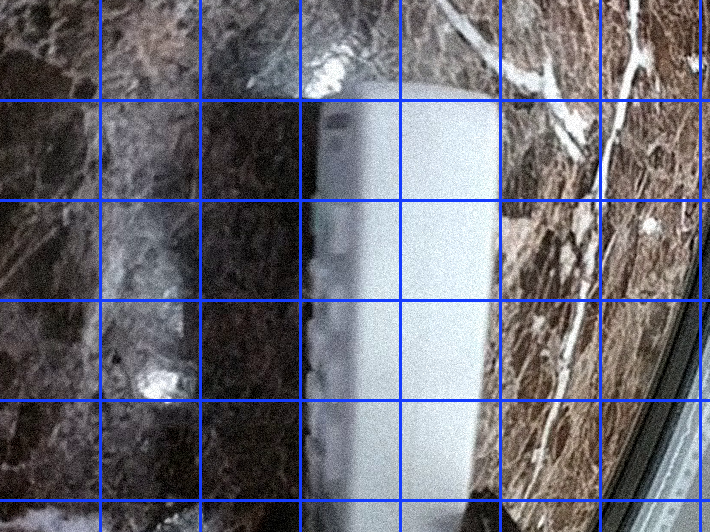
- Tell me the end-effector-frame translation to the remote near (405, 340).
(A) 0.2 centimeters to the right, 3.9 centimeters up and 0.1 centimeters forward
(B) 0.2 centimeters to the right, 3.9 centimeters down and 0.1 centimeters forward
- A
